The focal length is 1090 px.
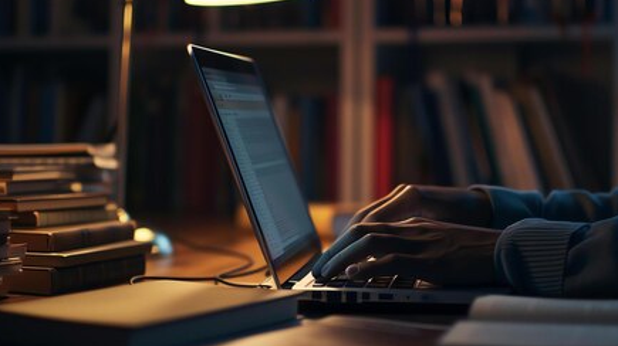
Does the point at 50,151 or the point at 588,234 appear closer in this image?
the point at 588,234

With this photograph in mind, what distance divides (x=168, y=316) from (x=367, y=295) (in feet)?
0.93

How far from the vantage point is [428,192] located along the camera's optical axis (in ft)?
4.52

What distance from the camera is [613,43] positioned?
2.40 meters

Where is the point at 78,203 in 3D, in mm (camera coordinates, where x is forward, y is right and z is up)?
(1247, -262, -35)

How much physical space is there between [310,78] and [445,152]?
66 centimetres

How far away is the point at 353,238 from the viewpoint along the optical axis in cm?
112

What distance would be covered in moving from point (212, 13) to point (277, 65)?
38cm

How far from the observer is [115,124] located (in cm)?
178

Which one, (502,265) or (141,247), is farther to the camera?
(141,247)

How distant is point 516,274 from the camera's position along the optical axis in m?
1.03

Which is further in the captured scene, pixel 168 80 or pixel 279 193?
pixel 168 80

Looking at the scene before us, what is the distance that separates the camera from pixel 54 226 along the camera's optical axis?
1.20 meters

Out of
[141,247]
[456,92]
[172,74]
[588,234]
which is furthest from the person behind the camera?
[172,74]

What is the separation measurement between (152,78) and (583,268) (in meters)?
1.97

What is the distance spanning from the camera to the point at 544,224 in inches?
41.5

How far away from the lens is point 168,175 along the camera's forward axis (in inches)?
106

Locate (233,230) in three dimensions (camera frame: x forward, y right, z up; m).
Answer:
(2.10, -0.14, -0.11)

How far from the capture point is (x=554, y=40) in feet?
8.07

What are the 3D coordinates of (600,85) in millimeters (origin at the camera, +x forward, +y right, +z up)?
(2596, 694, 208)

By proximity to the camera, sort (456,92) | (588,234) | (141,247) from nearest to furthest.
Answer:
1. (588,234)
2. (141,247)
3. (456,92)

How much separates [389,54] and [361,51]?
0.43 ft

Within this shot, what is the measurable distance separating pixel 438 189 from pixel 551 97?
1126 millimetres
